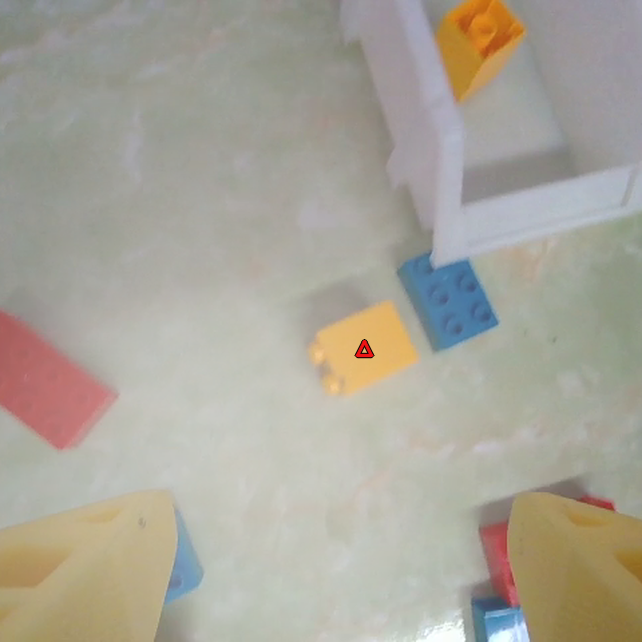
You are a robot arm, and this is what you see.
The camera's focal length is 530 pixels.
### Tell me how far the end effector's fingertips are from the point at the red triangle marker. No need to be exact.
approximately 144 millimetres

